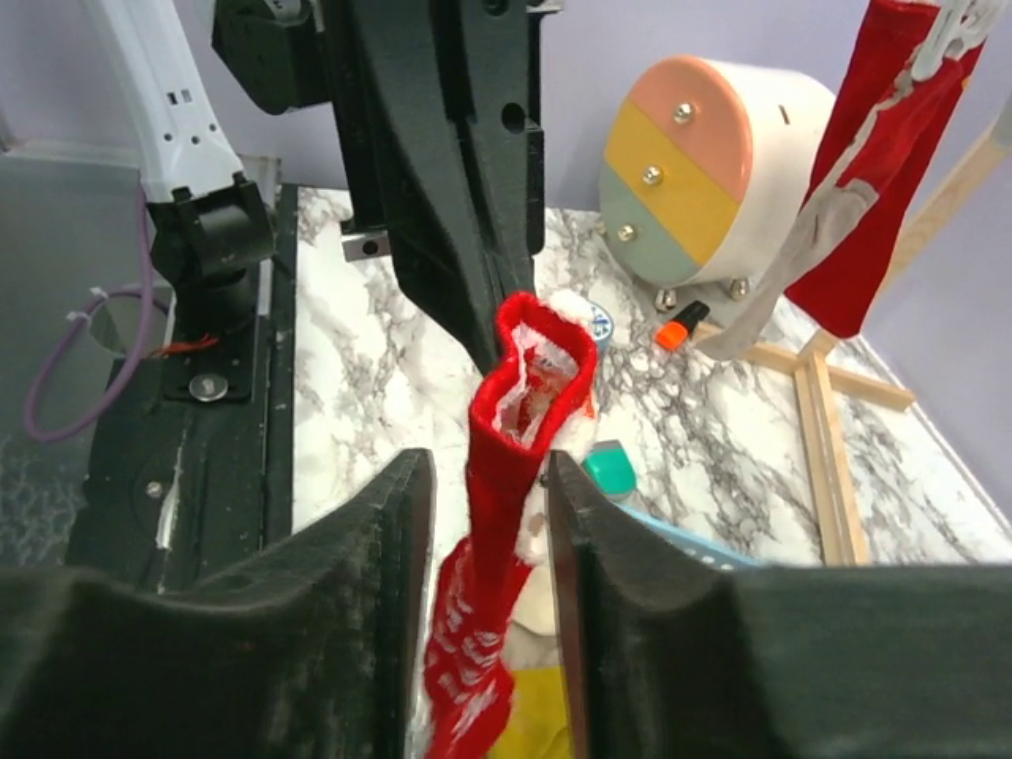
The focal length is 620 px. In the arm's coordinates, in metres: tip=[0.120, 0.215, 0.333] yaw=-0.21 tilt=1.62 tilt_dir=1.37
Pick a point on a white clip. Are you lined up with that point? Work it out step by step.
White clip: pixel (946, 40)
Where the gripper would land, going straight down: (486, 465)
Gap right in the picture ≈ 0.225 m
Gap up in the picture ≈ 0.261 m
Picture right, in the arm's axes = (cos(yaw), sin(yaw)) = (cos(-0.21), sin(-0.21)) = (0.978, -0.208)
Picture up, in the arm's axes = (-sin(yaw), cos(yaw)) = (0.208, 0.978)
Move = gap right × picture right + gap up × picture up = 0.225 × (0.978, -0.208) + 0.261 × (0.208, 0.978) = (0.274, 0.208) m
New position = tip + move = (0.120, 0.215) + (0.274, 0.208) = (0.394, 0.423) m
Length of the move = √(0.274² + 0.208²) = 0.344 m
Lined up (within 0.02 m)? 0.344 ≥ 0.02, so no
